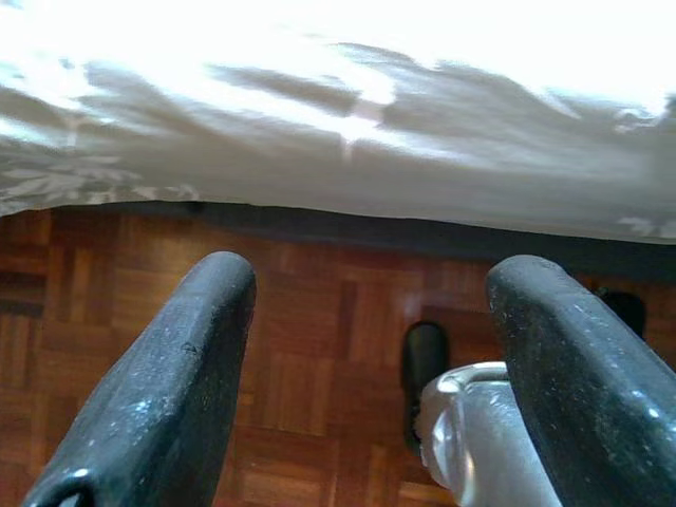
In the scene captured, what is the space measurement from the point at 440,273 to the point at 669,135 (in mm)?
476

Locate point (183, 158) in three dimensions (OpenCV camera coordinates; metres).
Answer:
(-0.105, -0.065, 0.290)

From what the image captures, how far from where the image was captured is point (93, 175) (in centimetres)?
32.6

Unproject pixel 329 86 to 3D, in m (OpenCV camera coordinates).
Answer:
(-0.005, -0.097, 0.247)

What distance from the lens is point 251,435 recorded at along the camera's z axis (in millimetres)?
735

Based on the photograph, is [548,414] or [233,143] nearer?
[548,414]

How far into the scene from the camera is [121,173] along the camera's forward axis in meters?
0.312

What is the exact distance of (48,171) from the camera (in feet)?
1.080

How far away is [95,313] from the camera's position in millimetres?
744

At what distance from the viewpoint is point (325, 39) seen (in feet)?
0.793

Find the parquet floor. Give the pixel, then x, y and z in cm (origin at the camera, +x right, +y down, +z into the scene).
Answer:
[318, 337], at (-3.3, 13.8, 71.7)

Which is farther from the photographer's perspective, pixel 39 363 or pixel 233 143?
pixel 39 363

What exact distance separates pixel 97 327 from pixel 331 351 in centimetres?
40.9

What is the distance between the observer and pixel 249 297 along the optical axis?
0.096m

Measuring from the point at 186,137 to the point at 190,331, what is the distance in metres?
0.236

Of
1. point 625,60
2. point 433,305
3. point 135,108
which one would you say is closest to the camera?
point 625,60

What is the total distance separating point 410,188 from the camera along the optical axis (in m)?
0.290

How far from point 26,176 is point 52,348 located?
518 millimetres
